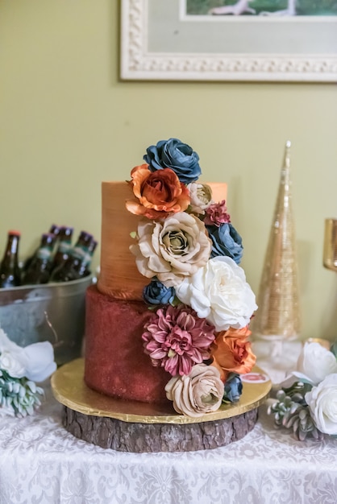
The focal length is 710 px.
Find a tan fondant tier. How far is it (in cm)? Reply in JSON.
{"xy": [120, 241], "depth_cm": 91.5}
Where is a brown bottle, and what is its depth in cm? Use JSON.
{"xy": [41, 262], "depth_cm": 121.0}
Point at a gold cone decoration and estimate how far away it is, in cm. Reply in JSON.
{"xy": [280, 270], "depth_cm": 115.7}
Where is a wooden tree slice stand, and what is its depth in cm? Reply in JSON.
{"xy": [151, 418], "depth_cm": 85.4}
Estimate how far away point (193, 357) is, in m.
0.861
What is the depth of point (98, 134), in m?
1.255
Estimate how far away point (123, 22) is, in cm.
121.1
